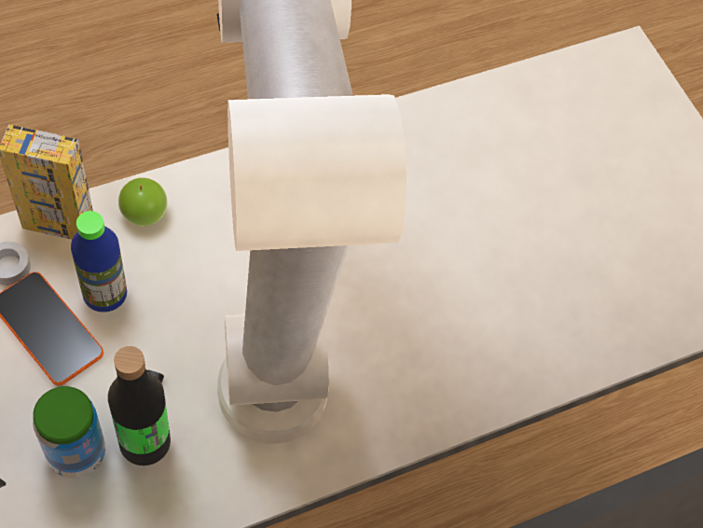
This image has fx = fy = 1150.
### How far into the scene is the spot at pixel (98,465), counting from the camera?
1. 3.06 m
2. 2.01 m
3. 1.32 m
3. 1.32 m

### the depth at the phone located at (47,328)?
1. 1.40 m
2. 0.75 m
1. 1.40 m

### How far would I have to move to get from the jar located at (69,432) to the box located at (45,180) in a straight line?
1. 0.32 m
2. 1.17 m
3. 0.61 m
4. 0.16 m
1. 0.32 m

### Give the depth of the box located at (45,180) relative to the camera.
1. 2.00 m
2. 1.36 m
2. 1.36 m

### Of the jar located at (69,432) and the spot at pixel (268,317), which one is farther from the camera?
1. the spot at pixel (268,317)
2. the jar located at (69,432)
2. the jar located at (69,432)

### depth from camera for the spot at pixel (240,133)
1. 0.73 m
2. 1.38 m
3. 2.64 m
1. 0.73 m

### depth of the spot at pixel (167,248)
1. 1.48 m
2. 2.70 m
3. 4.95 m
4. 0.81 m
1. 1.48 m

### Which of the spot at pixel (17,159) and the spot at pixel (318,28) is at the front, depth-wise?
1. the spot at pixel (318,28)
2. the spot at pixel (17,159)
1. the spot at pixel (318,28)

